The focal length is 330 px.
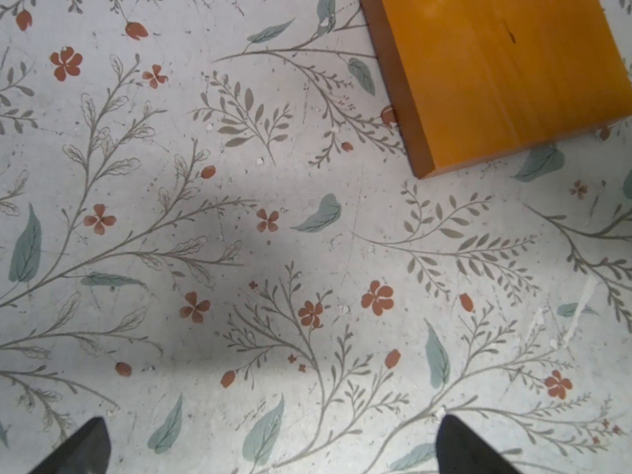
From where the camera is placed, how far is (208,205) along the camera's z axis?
164 millimetres

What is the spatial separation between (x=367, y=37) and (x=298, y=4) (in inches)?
1.66

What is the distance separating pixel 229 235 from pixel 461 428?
119 mm

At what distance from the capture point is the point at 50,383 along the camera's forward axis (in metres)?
0.137

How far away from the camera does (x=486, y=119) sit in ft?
0.597

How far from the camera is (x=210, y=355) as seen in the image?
155 mm

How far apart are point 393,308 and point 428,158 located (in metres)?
0.073

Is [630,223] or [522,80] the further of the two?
[630,223]

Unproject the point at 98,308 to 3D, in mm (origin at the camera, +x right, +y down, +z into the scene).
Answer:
(-104, 32, 146)

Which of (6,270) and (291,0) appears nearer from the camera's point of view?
(6,270)

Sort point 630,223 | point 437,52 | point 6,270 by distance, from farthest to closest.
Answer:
point 630,223, point 437,52, point 6,270

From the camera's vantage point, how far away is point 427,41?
7.10 inches

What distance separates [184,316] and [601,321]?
0.222 meters

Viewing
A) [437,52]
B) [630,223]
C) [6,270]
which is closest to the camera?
[6,270]

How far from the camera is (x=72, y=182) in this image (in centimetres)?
15.1

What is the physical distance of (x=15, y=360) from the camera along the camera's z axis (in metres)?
0.135

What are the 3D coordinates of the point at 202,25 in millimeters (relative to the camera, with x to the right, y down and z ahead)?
(-62, -107, 176)

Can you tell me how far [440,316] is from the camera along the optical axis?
0.184 metres

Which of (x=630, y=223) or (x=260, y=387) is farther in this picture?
(x=630, y=223)

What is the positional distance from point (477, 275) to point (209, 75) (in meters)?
0.174

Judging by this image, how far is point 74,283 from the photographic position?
14.5 centimetres

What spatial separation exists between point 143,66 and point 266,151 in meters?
0.077

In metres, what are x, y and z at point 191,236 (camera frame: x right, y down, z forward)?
(-0.063, 0.000, 0.160)
